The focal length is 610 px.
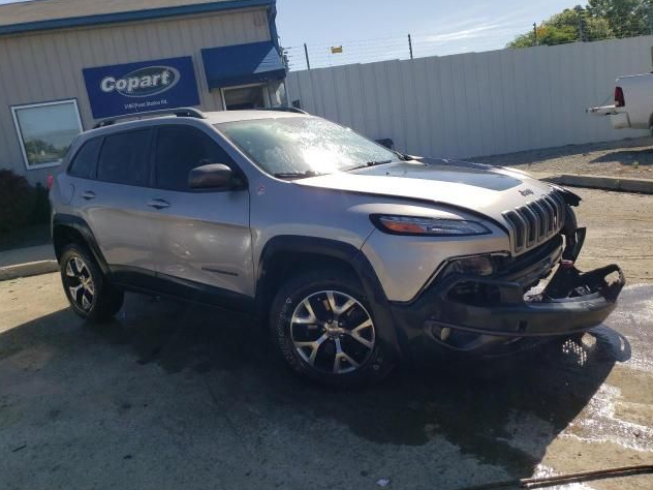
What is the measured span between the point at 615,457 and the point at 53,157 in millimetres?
12320

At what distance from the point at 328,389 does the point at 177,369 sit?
48.7 inches

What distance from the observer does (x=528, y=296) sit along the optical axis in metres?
3.71

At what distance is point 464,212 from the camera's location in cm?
325

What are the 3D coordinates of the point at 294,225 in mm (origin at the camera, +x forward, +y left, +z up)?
(3613, 188, 114)

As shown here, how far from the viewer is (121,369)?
4466 mm

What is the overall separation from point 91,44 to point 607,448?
12219 millimetres

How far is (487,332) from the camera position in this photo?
10.2 feet

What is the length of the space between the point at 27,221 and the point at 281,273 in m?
9.34

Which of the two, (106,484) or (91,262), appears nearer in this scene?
(106,484)

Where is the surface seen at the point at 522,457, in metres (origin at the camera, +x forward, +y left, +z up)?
(2.94, -0.95, -1.03)

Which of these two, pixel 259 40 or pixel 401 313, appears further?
pixel 259 40

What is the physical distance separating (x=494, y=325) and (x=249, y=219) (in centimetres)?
165

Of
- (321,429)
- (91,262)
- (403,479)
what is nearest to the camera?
(403,479)

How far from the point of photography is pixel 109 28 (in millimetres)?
12235

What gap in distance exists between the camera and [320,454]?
3.12m

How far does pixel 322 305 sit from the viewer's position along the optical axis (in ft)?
11.9

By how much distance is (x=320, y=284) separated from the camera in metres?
3.55

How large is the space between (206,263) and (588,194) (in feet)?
22.2

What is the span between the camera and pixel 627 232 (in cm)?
676

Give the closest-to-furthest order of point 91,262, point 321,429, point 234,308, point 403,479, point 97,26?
1. point 403,479
2. point 321,429
3. point 234,308
4. point 91,262
5. point 97,26

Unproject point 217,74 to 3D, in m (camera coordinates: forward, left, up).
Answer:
(12.11, 2.18, 3.40)
